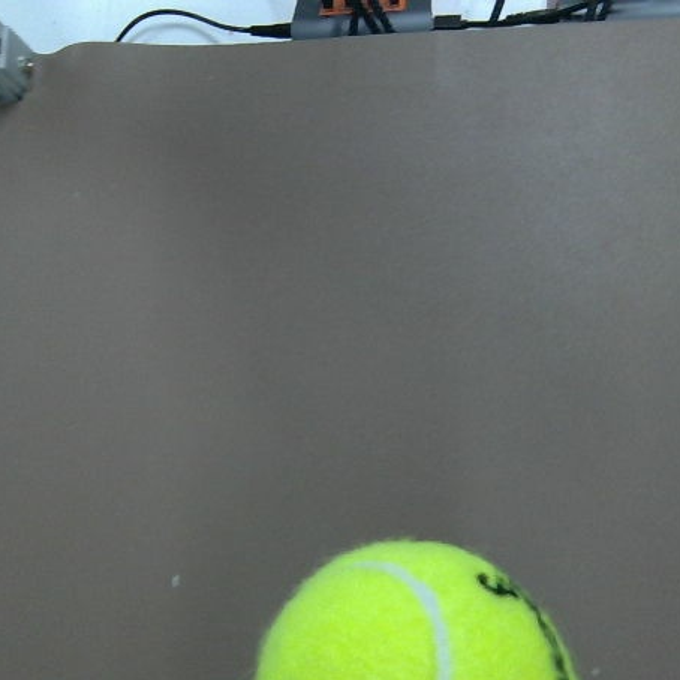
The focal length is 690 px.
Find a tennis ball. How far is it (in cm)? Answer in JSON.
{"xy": [408, 629], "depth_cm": 13.3}
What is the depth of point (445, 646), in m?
0.129
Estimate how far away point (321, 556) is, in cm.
32.8
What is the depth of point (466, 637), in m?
0.130
